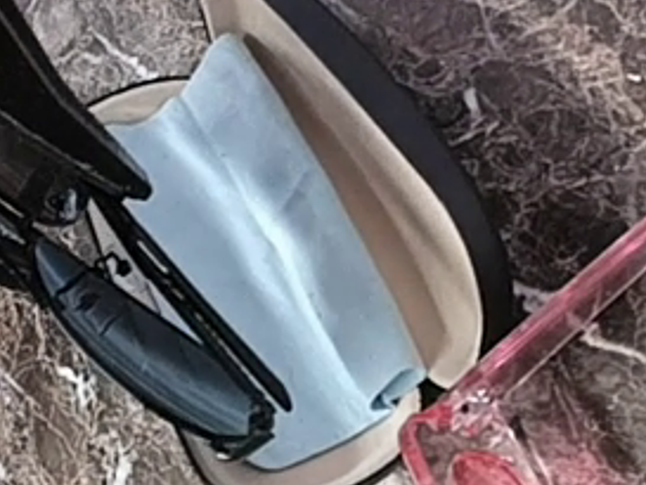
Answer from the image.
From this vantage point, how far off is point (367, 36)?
9.6 in.

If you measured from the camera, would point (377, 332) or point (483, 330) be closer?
Point (483, 330).

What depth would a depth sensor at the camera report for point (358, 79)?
6.9 in.

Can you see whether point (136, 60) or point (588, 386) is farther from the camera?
Point (136, 60).

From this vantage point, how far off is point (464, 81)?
8.6 in.

